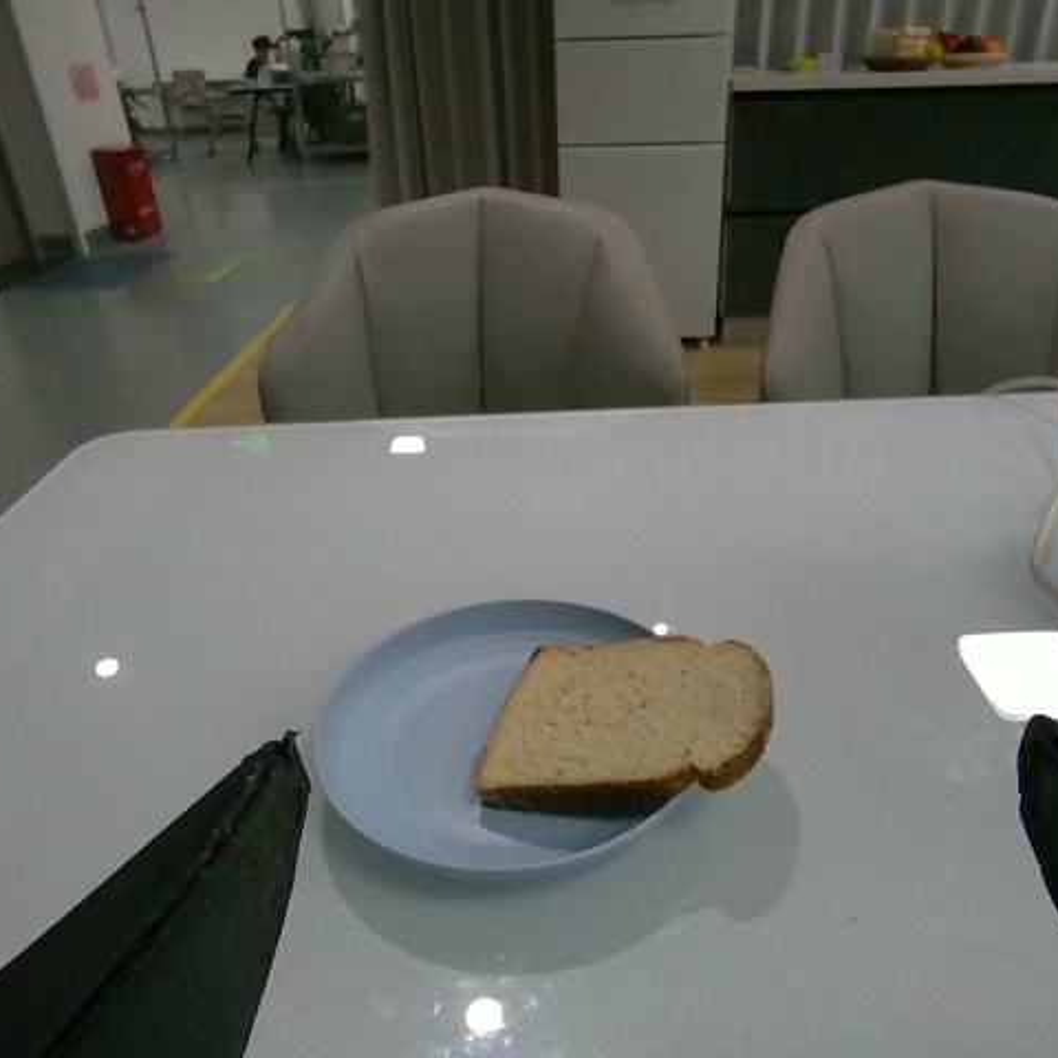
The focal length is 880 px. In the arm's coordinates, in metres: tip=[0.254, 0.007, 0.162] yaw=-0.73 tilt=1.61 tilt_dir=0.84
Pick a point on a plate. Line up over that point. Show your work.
Plate: at (404, 728)
Spot straight below the gripper: below the picture
Offset right in the picture ≈ -0.086 m
Offset up in the picture ≈ 0.289 m
Picture right, in the arm's axes = (cos(yaw), sin(yaw)) = (cos(-0.73), sin(-0.73)) = (0.745, -0.667)
Picture up, in the arm's axes = (-sin(yaw), cos(yaw)) = (0.667, 0.745)
Move = offset right * picture right + offset up * picture up = -0.086 * (0.745, -0.667) + 0.289 * (0.667, 0.745) = (0.129, 0.273) m
Target = tip + move = (0.254, 0.007) + (0.129, 0.273) = (0.383, 0.280) m
Length of the move = sqrt(0.129^2 + 0.273^2) = 0.302 m
Already lined up (within 0.02 m)? 0.302 >= 0.02, so no
